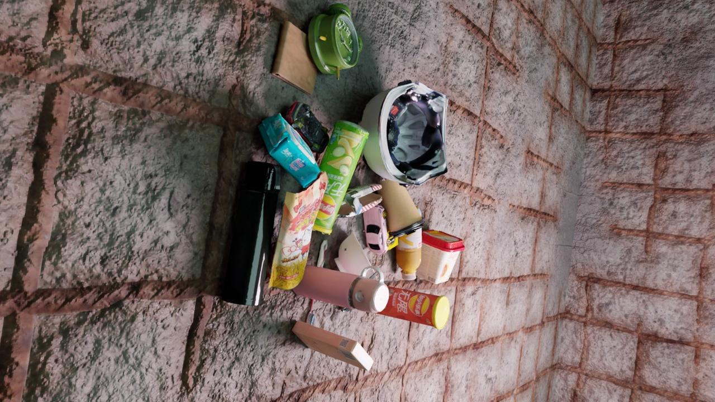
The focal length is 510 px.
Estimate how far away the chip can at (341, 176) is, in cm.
100.5
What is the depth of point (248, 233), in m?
0.842
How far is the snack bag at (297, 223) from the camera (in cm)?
90.9
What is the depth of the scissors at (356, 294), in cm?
110.4
